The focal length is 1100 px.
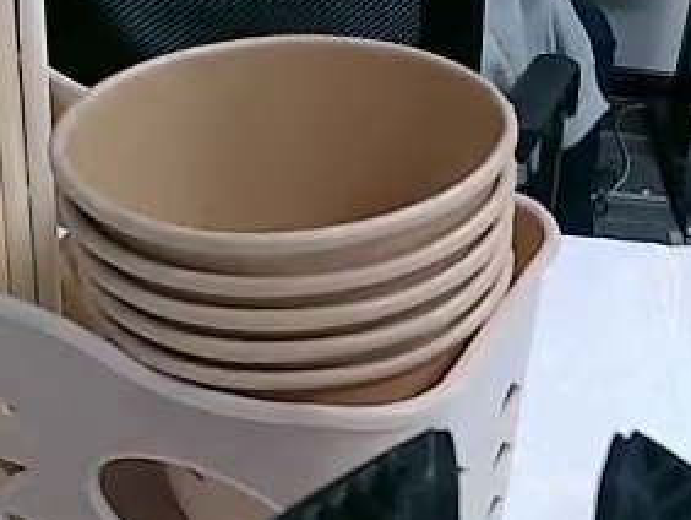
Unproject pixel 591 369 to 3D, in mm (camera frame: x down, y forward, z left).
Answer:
(44, 434, -98)

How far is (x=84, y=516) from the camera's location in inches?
8.84

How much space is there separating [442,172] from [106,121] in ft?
0.186

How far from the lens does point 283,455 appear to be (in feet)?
0.604

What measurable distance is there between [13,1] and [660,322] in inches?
11.99

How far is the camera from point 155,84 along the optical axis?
19.9 centimetres

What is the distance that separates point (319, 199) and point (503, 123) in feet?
0.163

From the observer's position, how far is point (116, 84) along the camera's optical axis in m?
0.192

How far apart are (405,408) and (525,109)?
72.3 centimetres

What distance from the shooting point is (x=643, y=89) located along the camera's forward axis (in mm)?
2254

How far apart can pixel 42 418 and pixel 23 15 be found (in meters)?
0.088

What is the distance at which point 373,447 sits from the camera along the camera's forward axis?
178mm

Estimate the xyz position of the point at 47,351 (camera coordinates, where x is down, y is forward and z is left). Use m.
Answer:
(0.016, 0.200, 0.050)

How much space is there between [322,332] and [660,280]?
1.130 feet

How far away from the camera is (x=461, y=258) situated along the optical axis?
174mm

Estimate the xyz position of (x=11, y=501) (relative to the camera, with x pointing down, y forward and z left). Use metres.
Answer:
(0.049, 0.236, 0.066)

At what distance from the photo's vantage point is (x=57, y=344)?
0.198 m

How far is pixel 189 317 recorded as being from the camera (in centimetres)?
17.6
